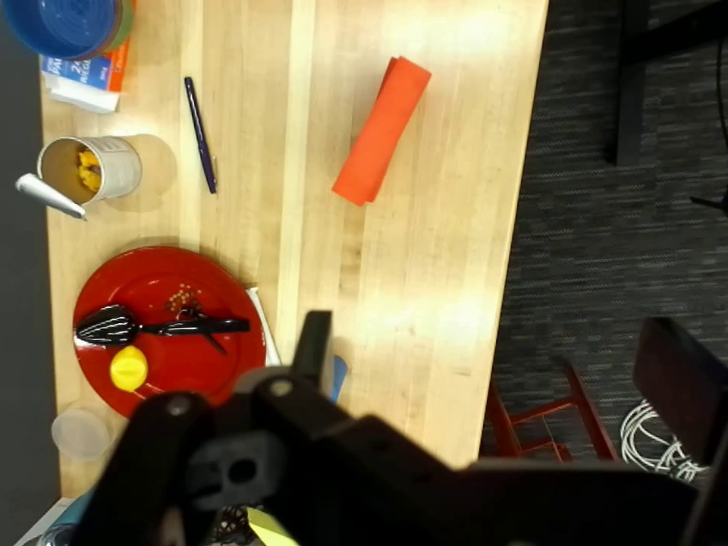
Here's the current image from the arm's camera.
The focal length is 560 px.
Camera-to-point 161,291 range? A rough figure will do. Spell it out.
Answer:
Seven hundred forty millimetres.
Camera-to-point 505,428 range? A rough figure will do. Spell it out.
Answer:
One thousand five hundred seventy-three millimetres.
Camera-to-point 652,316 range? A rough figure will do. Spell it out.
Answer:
One thousand seven hundred one millimetres.
